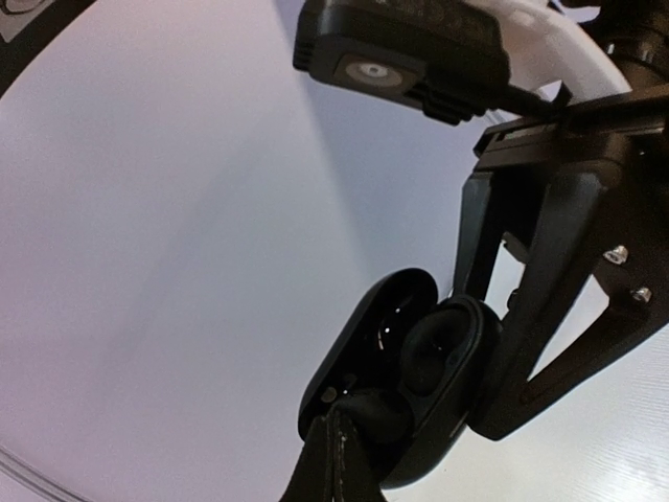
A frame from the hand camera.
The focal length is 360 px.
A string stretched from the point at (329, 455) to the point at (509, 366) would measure 5 cm.
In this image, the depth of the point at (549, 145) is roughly 9 cm.
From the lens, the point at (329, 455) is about 7 cm away.
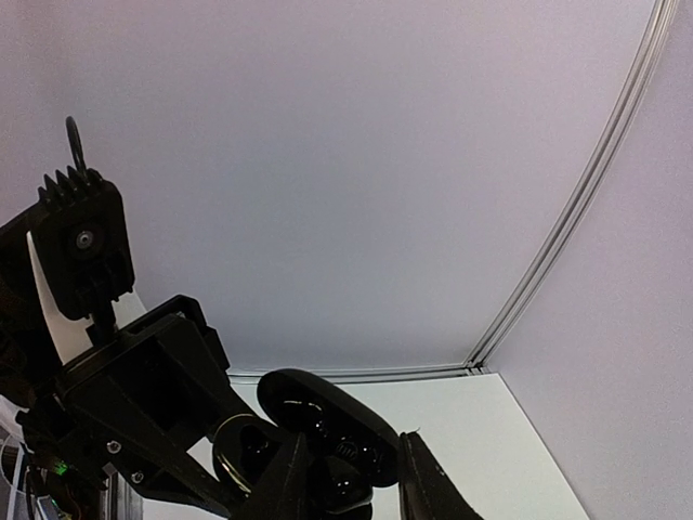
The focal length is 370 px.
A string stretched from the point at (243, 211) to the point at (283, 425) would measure 39 cm.
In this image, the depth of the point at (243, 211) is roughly 46 cm.
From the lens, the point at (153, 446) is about 10 cm away.
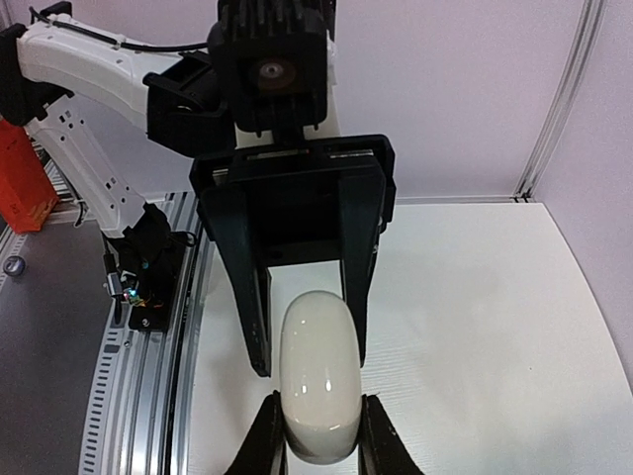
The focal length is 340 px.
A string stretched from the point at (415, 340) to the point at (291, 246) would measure 35 cm.
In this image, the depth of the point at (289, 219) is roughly 17 cm.
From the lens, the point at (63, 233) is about 61 cm away.
